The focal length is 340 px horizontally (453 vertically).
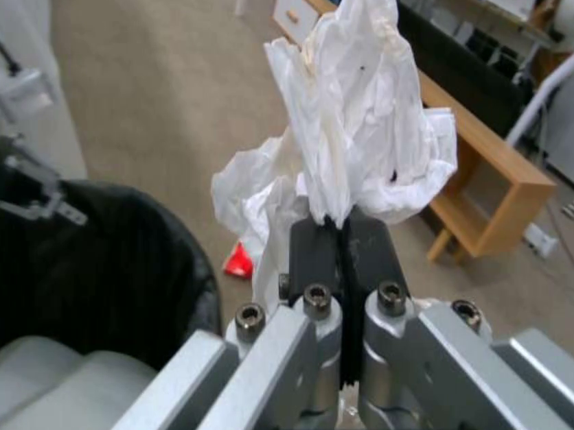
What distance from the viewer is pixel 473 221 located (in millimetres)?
1310

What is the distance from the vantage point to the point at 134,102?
1.28 m

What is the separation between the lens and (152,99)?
1341 millimetres

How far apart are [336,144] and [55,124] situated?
789mm

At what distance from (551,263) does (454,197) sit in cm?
84.3

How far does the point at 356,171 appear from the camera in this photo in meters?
0.12

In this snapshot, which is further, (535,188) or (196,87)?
(196,87)

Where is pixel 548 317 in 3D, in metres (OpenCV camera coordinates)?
(1.128, 0.331, 1.377)

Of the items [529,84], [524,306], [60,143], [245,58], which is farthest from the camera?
[529,84]

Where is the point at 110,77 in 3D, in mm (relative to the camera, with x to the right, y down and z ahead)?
(-690, -406, 1332)

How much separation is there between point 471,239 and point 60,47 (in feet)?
5.46

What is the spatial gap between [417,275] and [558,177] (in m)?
2.85

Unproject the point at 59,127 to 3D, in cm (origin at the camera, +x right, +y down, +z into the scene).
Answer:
(-48.4, -14.0, 73.0)

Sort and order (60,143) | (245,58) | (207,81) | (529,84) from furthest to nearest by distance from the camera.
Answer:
(529,84)
(245,58)
(207,81)
(60,143)

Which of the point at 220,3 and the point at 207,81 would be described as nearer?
the point at 207,81

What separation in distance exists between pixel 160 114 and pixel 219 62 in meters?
0.66

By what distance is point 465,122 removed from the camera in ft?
4.26

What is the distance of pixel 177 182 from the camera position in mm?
1080

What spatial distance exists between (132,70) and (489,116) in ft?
5.06

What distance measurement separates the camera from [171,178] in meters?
1.08

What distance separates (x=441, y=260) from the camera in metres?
1.35

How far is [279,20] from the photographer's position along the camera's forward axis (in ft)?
6.99

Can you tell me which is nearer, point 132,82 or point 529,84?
point 132,82
